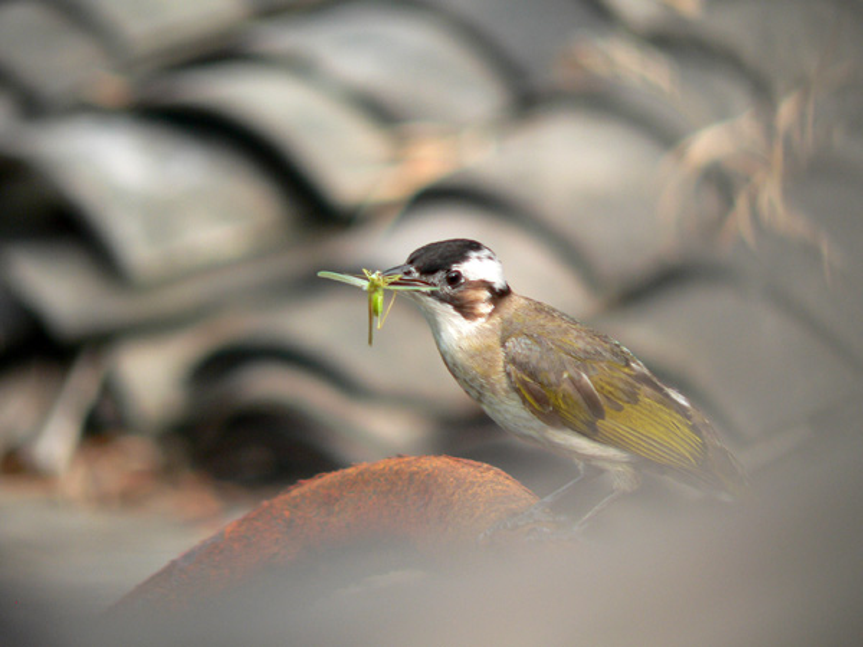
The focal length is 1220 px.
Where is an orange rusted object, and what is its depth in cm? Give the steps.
Location: (341, 522)
Endpoints: (117, 606), (514, 479)
Apparent size = sqrt((514 - 117)^2 + (606 - 479)^2) = 417 px
Real size ≈ 13.9 cm
Distance = focal length * real size / apparent size = 1220 * 13.9 / 417 = 40.7 cm
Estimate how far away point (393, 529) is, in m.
0.40
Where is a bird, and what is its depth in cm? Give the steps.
Location: (560, 377)
Endpoints: (402, 265), (732, 498)
Apparent size = sqrt((732 - 402)^2 + (498 - 265)^2) = 404 px
Real size ≈ 14.1 cm
Distance = focal length * real size / apparent size = 1220 * 14.1 / 404 = 42.6 cm
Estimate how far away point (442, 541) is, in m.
0.40
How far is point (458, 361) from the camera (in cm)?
42.8
